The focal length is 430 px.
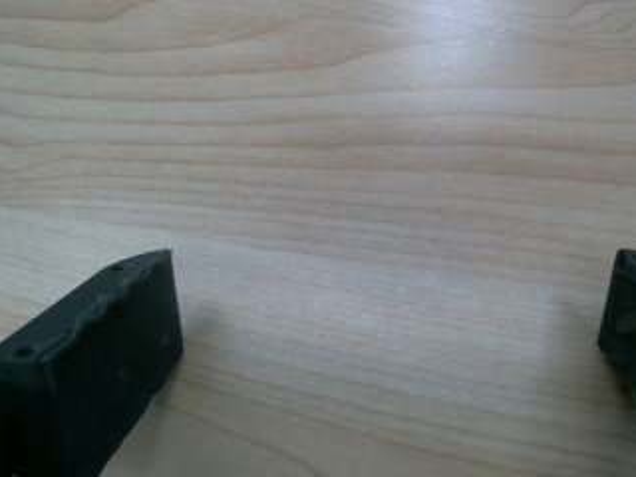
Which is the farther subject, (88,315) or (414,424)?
(414,424)

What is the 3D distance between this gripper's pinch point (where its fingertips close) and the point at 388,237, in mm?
8

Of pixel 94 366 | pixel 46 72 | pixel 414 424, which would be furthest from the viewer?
pixel 46 72

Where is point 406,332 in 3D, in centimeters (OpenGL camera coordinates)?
(2.0, -2.1, -9.5)

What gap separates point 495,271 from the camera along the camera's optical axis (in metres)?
0.100

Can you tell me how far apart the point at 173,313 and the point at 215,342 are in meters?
0.018

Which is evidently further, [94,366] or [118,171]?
[118,171]

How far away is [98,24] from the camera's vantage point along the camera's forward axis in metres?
0.150

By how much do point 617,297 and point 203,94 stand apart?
11.9 cm

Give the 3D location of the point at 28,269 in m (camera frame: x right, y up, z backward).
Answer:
(-0.070, -0.007, -0.110)

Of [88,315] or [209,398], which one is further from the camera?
[209,398]

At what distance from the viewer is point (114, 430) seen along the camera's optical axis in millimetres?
68

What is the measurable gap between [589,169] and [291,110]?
8.5 cm

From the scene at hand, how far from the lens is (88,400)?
0.207 feet

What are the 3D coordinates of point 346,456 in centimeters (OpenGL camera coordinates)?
(0.6, -4.3, -8.6)

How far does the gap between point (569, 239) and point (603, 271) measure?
1.1cm

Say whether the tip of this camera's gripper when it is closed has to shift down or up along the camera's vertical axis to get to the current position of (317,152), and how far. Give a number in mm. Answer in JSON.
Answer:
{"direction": "up", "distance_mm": 30}

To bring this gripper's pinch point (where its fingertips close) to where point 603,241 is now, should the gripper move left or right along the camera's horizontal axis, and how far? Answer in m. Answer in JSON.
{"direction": "right", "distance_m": 0.052}

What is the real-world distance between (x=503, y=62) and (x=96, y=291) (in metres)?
0.127

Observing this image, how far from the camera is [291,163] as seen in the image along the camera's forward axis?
0.118 metres

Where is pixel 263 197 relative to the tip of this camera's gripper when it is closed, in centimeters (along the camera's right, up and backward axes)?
(-3.2, 1.7, -0.3)

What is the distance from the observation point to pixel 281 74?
0.134 meters

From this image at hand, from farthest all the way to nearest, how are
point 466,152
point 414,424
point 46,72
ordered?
point 46,72
point 466,152
point 414,424

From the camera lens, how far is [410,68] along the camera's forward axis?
0.132 m

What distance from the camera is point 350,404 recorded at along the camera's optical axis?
9.0cm

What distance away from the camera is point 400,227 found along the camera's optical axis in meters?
0.107

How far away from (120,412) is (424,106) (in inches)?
4.16
